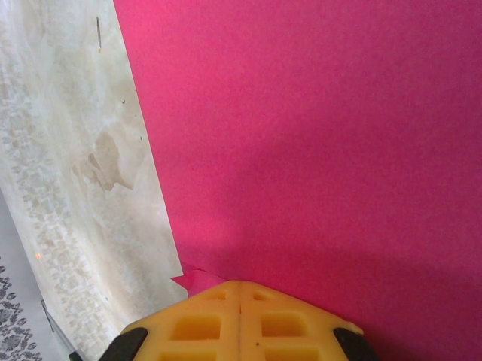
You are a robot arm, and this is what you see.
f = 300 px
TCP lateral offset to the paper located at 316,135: Right: 0.6 inches
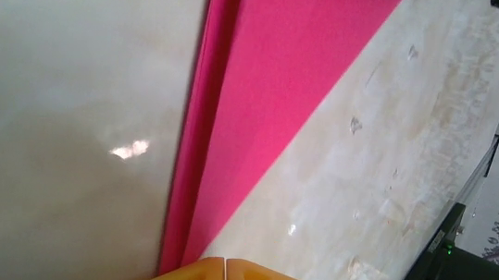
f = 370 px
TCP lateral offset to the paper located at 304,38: Right: 0.8 inches
